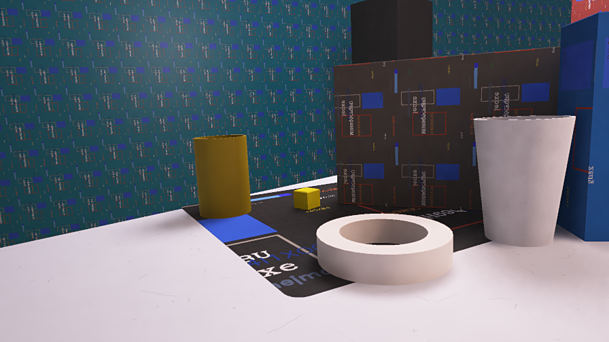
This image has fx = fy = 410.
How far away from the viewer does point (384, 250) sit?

0.306 m

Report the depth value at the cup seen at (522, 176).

0.351 m

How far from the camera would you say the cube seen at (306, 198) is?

0.528 m

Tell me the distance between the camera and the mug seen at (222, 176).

0.503 m

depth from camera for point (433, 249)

0.304 m

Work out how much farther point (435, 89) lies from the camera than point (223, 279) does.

0.161 m

